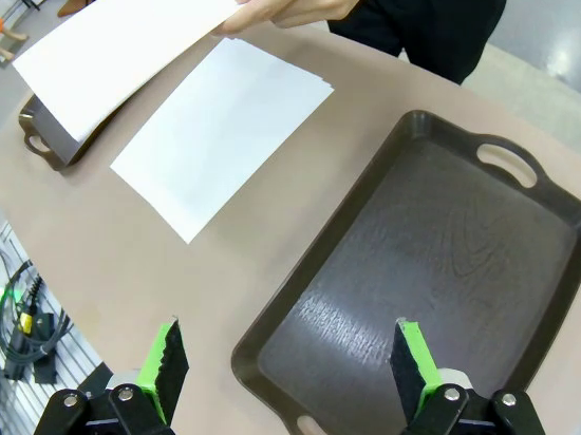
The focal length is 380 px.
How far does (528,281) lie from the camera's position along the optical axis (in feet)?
1.222

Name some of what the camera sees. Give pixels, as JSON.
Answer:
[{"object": "raised sheet", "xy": [132, 39]}]

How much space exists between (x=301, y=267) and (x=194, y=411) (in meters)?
0.219

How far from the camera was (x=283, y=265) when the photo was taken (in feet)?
1.478

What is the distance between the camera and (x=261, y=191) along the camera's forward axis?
19.31 inches

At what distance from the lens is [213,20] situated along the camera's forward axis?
255mm

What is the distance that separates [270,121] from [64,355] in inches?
22.13

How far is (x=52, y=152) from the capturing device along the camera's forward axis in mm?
596

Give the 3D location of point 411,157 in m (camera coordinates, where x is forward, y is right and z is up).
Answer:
(0.456, 0.150, 0.074)

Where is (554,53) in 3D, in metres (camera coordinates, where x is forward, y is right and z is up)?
(1.350, 1.214, 0.757)

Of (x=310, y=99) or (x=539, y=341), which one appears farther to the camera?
(x=310, y=99)

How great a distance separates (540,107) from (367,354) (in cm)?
143.4

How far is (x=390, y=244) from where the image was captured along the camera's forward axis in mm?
427

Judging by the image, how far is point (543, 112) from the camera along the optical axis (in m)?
1.280

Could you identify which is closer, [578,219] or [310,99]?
[578,219]

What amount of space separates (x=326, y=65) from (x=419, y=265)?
1.051ft

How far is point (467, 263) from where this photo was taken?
15.66 inches
